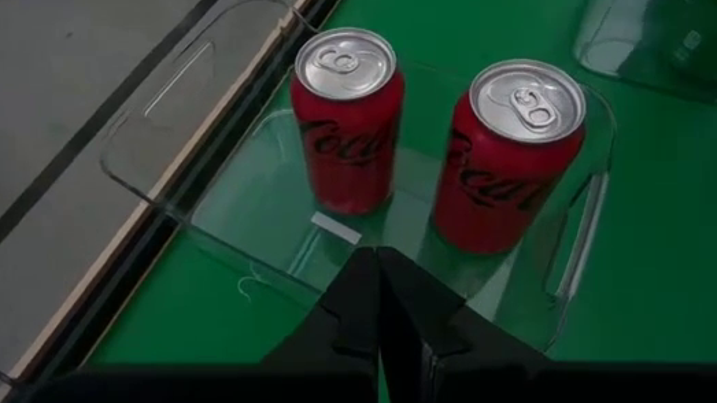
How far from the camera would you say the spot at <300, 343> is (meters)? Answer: 0.062
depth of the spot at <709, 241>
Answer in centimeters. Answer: 32.1
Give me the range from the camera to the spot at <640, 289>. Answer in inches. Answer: 12.0
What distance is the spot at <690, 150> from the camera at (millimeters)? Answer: 358
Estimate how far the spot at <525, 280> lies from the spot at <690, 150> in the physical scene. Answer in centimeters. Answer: 17.8
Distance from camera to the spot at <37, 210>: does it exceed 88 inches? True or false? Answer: false
